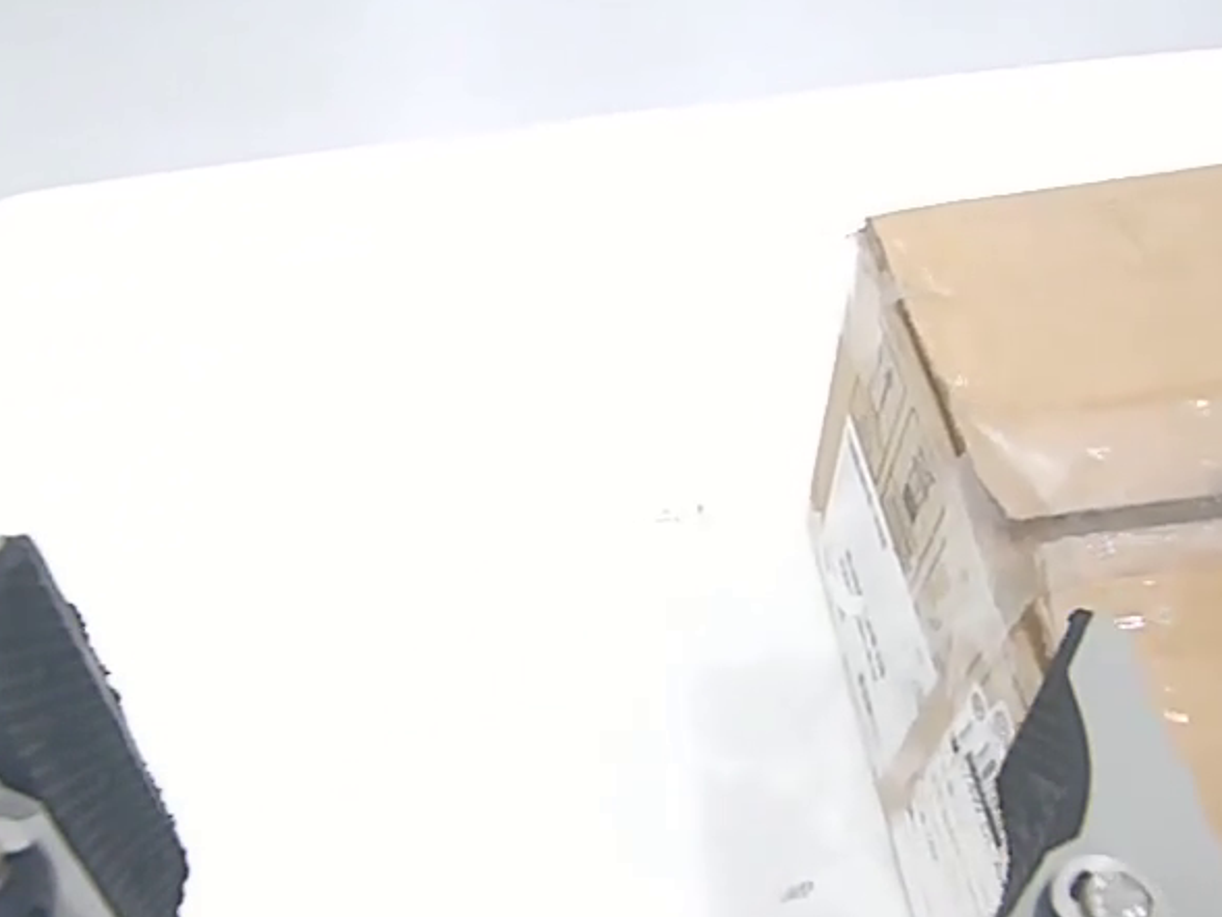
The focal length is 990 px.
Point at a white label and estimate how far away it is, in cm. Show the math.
Location: (872, 606)
Edges: (835, 469), (908, 733)
Size in the image = √((908 − 835)² + (733 − 469)²) = 274 px
True size ≈ 10.0 cm
Distance from the camera = focal length × true size ÷ size in the image = 990 × 10.0 ÷ 274 = 36.1 cm
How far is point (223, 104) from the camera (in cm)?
156.5
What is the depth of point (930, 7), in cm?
155.4
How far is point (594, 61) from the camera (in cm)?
154.6
